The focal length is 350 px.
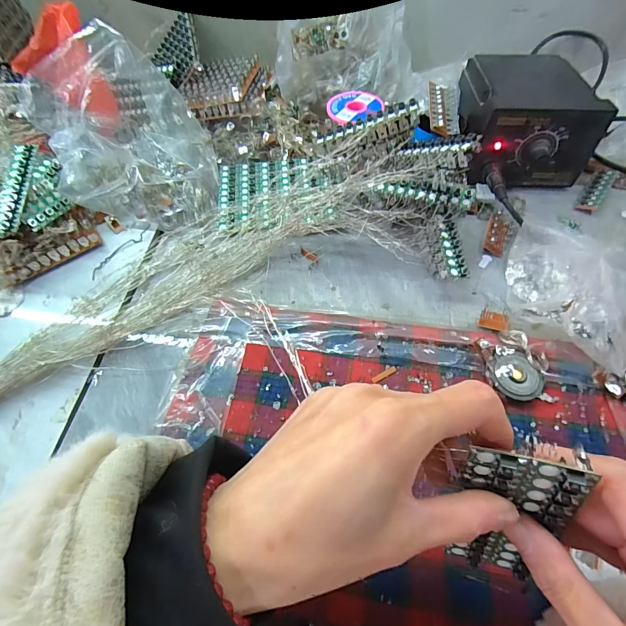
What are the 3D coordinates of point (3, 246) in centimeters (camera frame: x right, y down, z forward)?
(-28.4, -6.1, 32.1)

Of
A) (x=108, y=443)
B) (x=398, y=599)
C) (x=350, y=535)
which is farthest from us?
(x=398, y=599)

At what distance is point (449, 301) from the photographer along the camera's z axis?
315mm

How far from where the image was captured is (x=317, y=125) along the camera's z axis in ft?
1.445

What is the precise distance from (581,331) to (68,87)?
0.488 metres

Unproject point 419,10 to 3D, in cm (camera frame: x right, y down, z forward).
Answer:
(14.1, -40.0, 46.3)

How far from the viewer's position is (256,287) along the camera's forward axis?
0.328 meters

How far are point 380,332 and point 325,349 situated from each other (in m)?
0.048

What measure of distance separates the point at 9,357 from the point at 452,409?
1.111ft

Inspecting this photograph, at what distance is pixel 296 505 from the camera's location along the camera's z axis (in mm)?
116

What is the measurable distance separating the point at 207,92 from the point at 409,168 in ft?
0.950

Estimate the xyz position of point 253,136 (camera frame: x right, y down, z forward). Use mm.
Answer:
(-75, -221, 440)

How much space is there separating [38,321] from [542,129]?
497 millimetres

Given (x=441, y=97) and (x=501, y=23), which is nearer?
(x=441, y=97)

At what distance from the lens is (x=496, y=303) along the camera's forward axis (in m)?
0.311

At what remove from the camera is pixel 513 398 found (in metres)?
0.260

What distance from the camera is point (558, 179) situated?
0.373 m

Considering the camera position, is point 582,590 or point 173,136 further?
point 173,136

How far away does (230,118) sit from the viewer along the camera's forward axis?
447 mm

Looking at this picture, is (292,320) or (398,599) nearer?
(398,599)

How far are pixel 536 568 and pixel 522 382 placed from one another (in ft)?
0.477

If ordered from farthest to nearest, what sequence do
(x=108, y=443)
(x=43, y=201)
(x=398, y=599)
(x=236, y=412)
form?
(x=43, y=201), (x=236, y=412), (x=398, y=599), (x=108, y=443)

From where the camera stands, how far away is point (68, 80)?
1.059 feet
